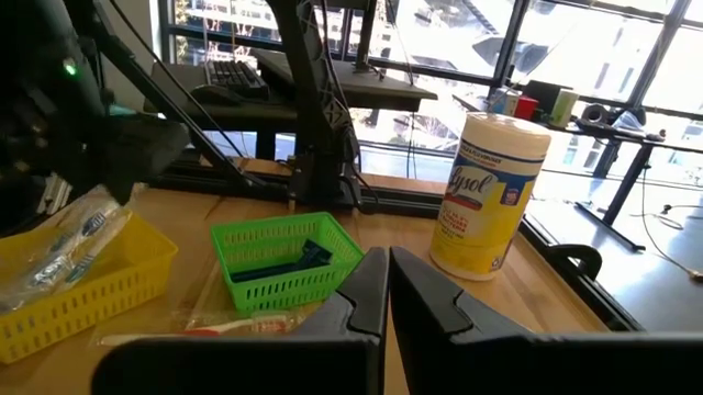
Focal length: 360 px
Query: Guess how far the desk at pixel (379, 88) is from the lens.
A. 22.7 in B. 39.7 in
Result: B
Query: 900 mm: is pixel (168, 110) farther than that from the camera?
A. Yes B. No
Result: B
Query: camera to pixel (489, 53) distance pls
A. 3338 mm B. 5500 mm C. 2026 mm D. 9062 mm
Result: A
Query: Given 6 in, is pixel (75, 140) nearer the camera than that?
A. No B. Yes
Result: A
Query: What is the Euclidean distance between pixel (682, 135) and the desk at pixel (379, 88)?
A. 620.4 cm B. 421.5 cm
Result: B
